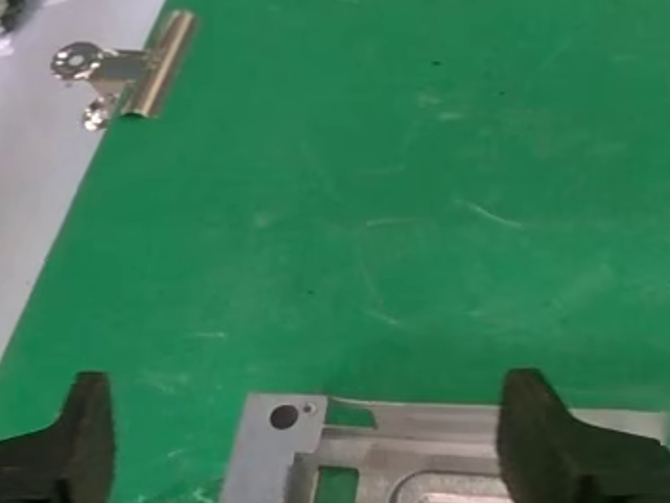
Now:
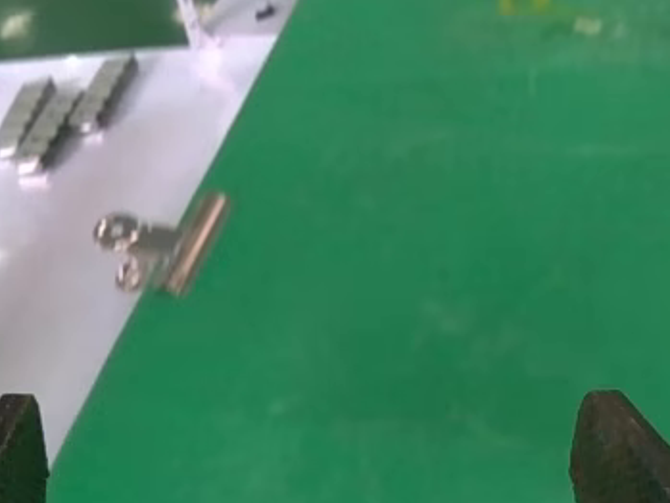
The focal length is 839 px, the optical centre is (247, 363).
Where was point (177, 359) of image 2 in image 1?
[150, 183]
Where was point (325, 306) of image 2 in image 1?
[308, 109]
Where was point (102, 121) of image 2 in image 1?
out of view
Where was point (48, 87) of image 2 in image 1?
out of view
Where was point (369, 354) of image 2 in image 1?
[359, 153]
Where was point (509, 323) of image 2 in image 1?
[514, 103]
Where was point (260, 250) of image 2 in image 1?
[232, 60]
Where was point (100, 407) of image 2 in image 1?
[70, 241]
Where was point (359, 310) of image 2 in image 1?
[346, 108]
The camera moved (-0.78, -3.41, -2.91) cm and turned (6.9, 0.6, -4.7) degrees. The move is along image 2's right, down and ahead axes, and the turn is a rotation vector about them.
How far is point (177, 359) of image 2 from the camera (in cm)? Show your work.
In image 1: (150, 183)
Lens distortion: small
Without the rotation = (150, 183) rotated by (-6.9, -0.6, 4.7) degrees = (154, 279)
Disparity in y = 279 - 359 = -80 px
Pixels from centre = 279 - 363 = -84 px
Depth = (focal length * move down - pixels from centre * move ahead) / disparity = (839 * (-3.41) - (-84) * (-2.91)) / (-80) = (-2860.99 - 244.44) / (-80) = -3105.43 / (-80) = 38.8 cm
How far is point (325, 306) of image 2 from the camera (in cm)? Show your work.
In image 1: (308, 109)
Lens distortion: small
Without the rotation = (308, 109) rotated by (-6.9, -0.6, 4.7) degrees = (314, 221)
Disparity in y = 221 - 306 = -85 px
Pixels from centre = 221 - 363 = -142 px
Depth = (focal length * move down - pixels from centre * move ahead) / disparity = (839 * (-3.41) - (-142) * (-2.91)) / (-85) = (-2860.99 - 413.22) / (-85) = -3274.21 / (-85) = 38.5 cm
